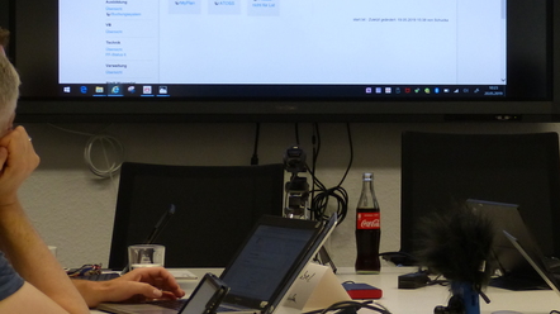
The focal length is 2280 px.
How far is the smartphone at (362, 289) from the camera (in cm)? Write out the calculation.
Opposite edges: (342, 286), (382, 292)
Actual size across the line of sight ~ 8.5 cm
Size in pixels = sqrt((382 - 342)**2 + (292 - 286)**2) = 40 px
Depth = focal length * actual size / size in pixels = 2280 * 8.5 / 40 = 484.5 cm
